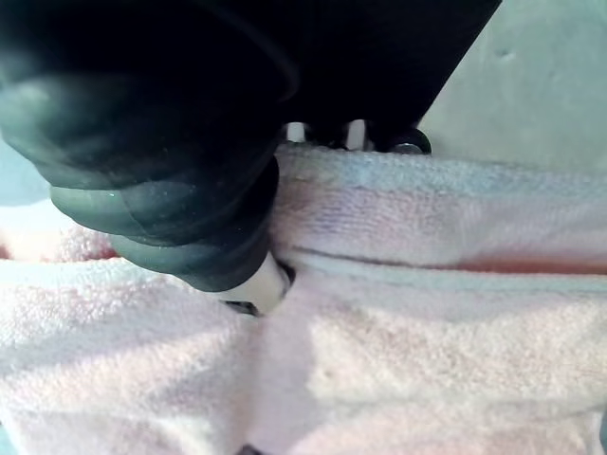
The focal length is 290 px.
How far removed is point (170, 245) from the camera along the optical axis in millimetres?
65

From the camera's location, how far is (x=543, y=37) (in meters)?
0.165

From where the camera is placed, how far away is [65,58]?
3.8 cm

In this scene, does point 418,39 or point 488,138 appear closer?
point 418,39

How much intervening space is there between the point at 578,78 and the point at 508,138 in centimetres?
5.4

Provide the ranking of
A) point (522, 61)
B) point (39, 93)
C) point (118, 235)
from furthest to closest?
1. point (522, 61)
2. point (118, 235)
3. point (39, 93)

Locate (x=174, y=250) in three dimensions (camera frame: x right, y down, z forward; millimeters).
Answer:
(-28, 2, 66)

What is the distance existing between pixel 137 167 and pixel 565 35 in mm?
247

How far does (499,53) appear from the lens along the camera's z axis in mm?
167

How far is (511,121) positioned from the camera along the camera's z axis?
7.24 inches

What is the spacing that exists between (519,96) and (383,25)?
16.6 centimetres

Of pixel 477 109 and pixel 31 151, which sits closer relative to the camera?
pixel 31 151

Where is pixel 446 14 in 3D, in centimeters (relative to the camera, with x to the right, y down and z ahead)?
(3.6, -5.4, 6.8)

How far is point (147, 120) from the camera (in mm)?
47

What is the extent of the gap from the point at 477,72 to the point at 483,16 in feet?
0.407

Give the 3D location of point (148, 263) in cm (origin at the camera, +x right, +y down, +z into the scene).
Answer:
(-3.4, 0.6, 6.7)

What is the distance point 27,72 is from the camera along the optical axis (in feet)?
0.125

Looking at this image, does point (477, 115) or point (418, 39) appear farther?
point (477, 115)

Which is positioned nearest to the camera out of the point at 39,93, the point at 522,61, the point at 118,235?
the point at 39,93

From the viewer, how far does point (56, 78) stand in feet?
0.128

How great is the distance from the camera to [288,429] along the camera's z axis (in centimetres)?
14.5

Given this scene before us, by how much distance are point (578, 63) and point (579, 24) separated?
0.023 meters

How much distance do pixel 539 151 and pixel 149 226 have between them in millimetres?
244
